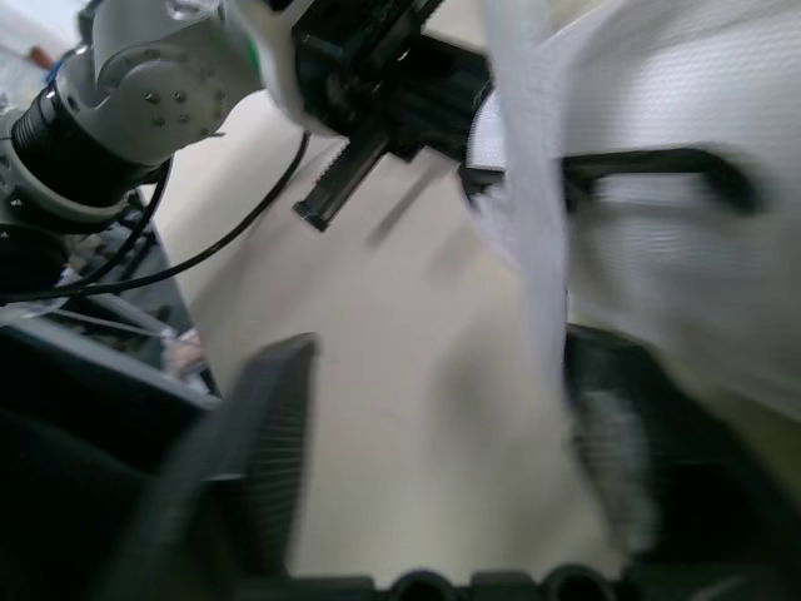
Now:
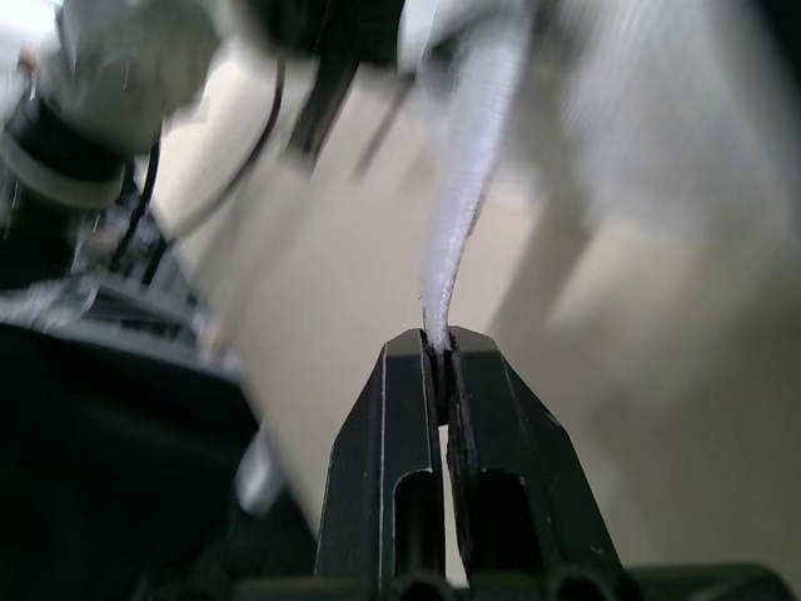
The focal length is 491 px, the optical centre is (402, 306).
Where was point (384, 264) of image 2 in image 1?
[401, 342]
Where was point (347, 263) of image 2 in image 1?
[359, 333]
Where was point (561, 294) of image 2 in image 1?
hidden
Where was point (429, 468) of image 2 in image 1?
on the gripper
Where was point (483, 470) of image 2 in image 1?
on the gripper
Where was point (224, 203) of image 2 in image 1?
[230, 243]
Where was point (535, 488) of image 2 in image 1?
on the gripper
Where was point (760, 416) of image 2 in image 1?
out of view
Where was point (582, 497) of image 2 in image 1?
on the gripper
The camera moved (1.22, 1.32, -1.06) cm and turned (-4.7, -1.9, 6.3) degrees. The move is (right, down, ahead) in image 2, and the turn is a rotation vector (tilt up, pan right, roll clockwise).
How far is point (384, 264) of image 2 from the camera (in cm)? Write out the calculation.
Same point in image 1: (401, 342)
Lens distortion: small
Without the rotation = (401, 342) rotated by (4.7, 1.9, -6.3) degrees = (419, 301)
Disparity in y = 301 − 264 = 37 px
Pixels from centre = 301 − 306 = -5 px
Depth = (focal length × move down − pixels from centre × move ahead) ÷ disparity = (491 × 1.32 − (-5) × (-1.06)) ÷ 37 = (648.12 − 5.3) ÷ 37 = 642.82 ÷ 37 = 17.4 cm
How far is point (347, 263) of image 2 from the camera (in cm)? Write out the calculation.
Same point in image 1: (359, 333)
Lens distortion: small
Without the rotation = (359, 333) rotated by (4.7, 1.9, -6.3) degrees = (376, 296)
Disparity in y = 296 − 263 = 33 px
Pixels from centre = 296 − 306 = -10 px
Depth = (focal length × move down − pixels from centre × move ahead) ÷ disparity = (491 × 1.32 − (-10) × (-1.06)) ÷ 33 = (648.12 − 10.6) ÷ 33 = 637.52 ÷ 33 = 19.3 cm
